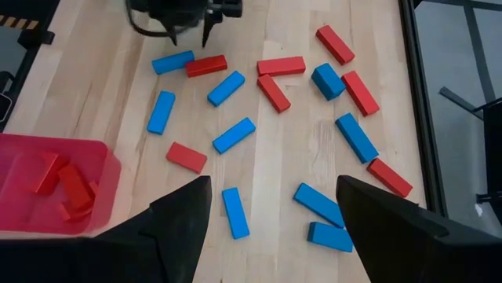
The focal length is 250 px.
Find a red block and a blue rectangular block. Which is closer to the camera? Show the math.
Red block: at (339, 49), depth ~ 50.3 cm
Blue rectangular block: at (234, 208), depth ~ 39.0 cm
Compare the depths: 39.0 < 50.3
Closer to the camera: blue rectangular block
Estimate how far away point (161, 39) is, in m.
0.49
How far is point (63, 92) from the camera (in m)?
0.44
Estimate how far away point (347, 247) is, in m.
0.37
